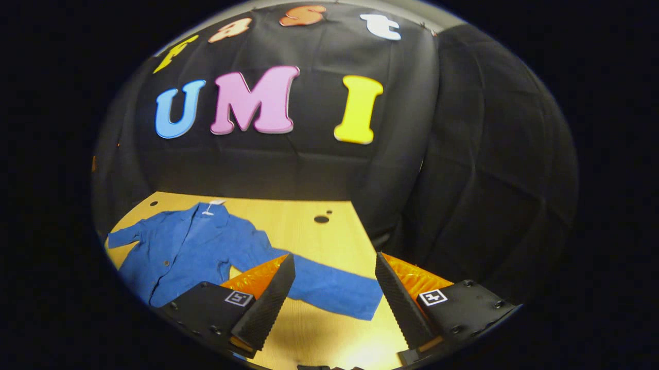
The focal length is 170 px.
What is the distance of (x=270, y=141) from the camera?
0.573 m

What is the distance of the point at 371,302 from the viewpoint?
0.806 feet

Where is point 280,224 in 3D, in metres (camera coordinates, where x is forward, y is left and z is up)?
(0.519, 0.172, -0.133)

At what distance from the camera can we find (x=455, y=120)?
1.648 ft

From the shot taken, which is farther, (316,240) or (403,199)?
(403,199)

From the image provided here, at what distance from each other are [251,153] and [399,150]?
0.621 metres

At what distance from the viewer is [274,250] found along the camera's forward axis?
1.266ft

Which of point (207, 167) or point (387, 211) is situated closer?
point (207, 167)

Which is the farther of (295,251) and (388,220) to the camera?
(388,220)

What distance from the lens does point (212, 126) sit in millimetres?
493

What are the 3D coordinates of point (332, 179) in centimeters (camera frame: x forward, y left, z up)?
(69.1, -0.1, 5.0)

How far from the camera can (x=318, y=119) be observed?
559mm

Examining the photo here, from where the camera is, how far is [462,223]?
0.480m

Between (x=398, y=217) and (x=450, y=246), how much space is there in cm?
38.0

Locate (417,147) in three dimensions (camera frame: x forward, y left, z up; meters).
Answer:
(0.672, -0.395, 0.221)

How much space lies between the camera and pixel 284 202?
0.680 meters

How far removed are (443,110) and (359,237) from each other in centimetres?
72.6

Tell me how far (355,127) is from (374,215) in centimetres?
50.2

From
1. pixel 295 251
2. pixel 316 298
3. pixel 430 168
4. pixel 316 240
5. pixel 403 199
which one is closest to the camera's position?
pixel 316 298

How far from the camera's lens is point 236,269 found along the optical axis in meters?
0.292

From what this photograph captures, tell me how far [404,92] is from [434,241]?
74.6 centimetres

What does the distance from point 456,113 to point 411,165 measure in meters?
0.371

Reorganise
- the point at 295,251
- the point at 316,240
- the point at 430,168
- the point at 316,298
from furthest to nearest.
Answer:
the point at 430,168, the point at 316,240, the point at 295,251, the point at 316,298
